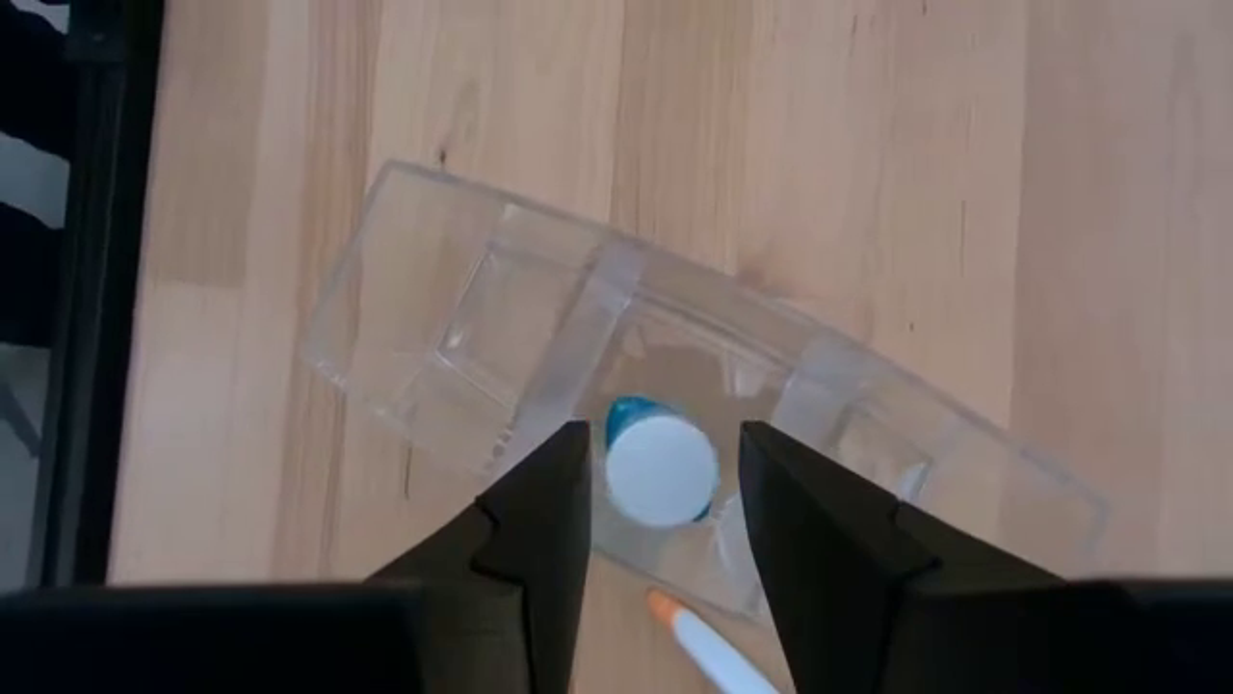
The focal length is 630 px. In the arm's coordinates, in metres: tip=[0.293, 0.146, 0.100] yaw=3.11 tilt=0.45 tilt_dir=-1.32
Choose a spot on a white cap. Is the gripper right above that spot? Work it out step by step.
White cap: pixel (661, 469)
Where the gripper would land: (674, 449)
Offset right in the picture ≈ -0.001 m
Offset up in the picture ≈ -0.003 m
Picture right, in the arm's axes = (cos(yaw), sin(yaw)) = (cos(3.11), sin(3.11)) = (-1.000, 0.032)
Picture up, in the arm's axes = (-sin(yaw), cos(yaw)) = (-0.032, -1.000)
Move = offset right · picture right + offset up · picture up = -0.001 · (-1.000, 0.032) + (-0.003) · (-0.032, -1.000) = (0.001, 0.003) m
New position = tip + move = (0.293, 0.146) + (0.001, 0.003) = (0.294, 0.149) m
Length of the move = √(0.001² + 0.003²) = 0.003 m
Lined up (within 0.02 m)? 0.003 < 0.02, so yes
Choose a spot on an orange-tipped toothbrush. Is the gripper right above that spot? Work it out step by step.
Orange-tipped toothbrush: pixel (698, 642)
Where the gripper would land: (674, 449)
Offset right in the picture ≈ 0.004 m
Offset up in the picture ≈ -0.078 m
Picture right, in the arm's axes = (cos(yaw), sin(yaw)) = (cos(3.11), sin(3.11)) = (-1.000, 0.032)
Picture up, in the arm's axes = (-sin(yaw), cos(yaw)) = (-0.032, -1.000)
Move = offset right · picture right + offset up · picture up = 0.004 · (-1.000, 0.032) + (-0.078) · (-0.032, -1.000) = (-0.002, 0.078) m
New position = tip + move = (0.293, 0.146) + (-0.002, 0.078) = (0.291, 0.224) m
Length of the move = √((-0.002)² + 0.078²) = 0.078 m
Lined up (within 0.02 m)? 0.078 ≥ 0.02, so no
